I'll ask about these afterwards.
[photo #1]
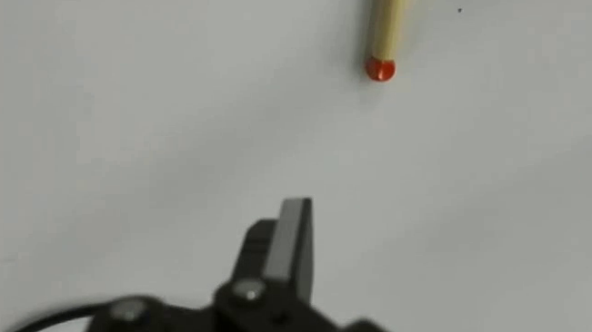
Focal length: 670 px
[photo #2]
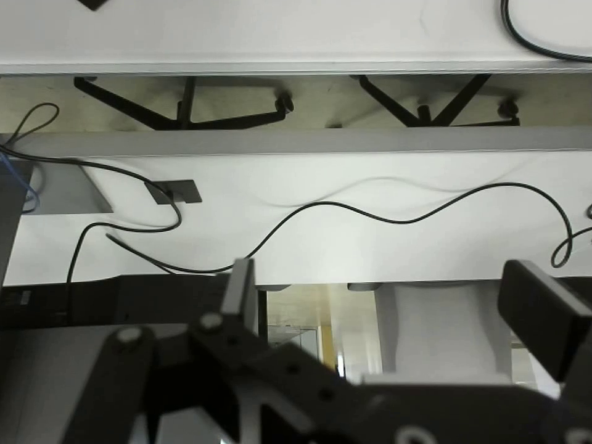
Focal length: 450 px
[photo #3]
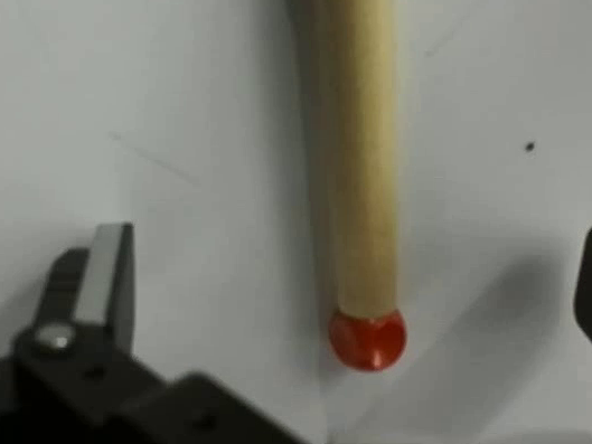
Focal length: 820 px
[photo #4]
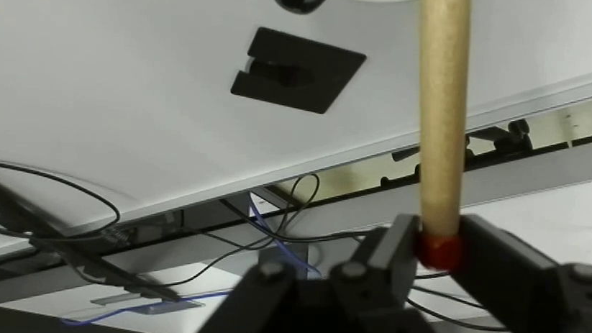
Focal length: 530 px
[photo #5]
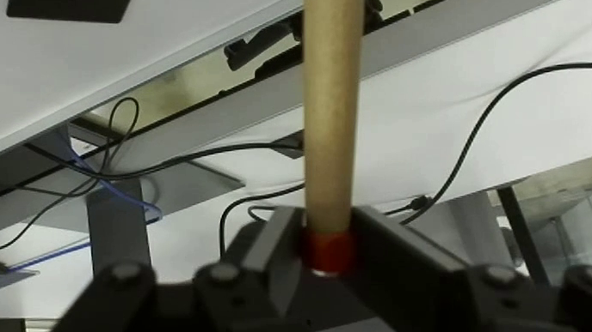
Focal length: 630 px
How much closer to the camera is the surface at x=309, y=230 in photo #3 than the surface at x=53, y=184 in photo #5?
21.1 in
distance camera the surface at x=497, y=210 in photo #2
32.1 in
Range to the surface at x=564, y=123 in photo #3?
6.3 in
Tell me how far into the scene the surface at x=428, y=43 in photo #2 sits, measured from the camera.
18.1 in
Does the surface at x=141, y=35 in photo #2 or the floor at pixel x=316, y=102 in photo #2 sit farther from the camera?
The floor at pixel x=316, y=102 in photo #2
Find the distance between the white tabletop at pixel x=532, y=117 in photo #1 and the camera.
13.1 in
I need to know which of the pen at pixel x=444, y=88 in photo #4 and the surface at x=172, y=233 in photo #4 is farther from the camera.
The surface at x=172, y=233 in photo #4
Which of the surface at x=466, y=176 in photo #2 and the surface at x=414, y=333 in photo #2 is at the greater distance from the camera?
The surface at x=414, y=333 in photo #2
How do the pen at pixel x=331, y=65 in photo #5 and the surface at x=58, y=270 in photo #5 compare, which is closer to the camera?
The pen at pixel x=331, y=65 in photo #5
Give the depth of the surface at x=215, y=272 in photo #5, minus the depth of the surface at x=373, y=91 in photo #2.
-57.2 in
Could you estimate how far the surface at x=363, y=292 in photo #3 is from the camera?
6.2 in
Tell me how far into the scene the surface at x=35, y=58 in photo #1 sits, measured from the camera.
13.7 in
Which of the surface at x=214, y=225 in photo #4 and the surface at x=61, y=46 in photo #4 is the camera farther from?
The surface at x=214, y=225 in photo #4
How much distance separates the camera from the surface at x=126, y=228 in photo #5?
28.0 in
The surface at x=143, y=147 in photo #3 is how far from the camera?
6.0 in
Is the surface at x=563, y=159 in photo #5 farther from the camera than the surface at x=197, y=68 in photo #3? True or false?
True
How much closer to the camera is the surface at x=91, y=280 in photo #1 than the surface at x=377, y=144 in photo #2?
8.5 in
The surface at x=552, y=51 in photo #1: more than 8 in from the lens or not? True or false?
True
